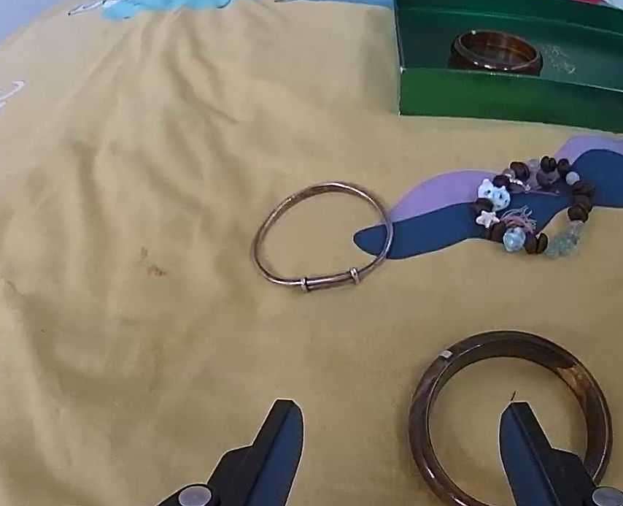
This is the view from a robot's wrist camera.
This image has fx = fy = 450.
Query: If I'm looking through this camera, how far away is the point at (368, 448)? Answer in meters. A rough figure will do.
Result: It's 0.15 meters away.
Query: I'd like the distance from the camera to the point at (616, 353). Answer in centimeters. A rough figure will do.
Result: Approximately 15 centimeters.
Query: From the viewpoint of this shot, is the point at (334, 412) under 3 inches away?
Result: No.
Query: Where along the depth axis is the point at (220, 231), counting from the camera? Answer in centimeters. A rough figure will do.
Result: 23 centimeters or so.
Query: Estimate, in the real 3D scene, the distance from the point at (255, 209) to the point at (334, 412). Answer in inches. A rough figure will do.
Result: My estimate is 5 inches.
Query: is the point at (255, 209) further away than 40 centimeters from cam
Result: No.
